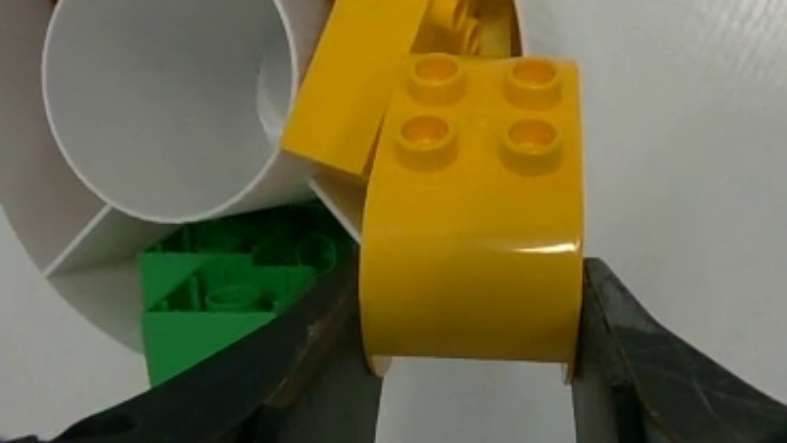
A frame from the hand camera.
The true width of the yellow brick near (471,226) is 0.031 metres.
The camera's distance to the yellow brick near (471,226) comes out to 0.118 metres.
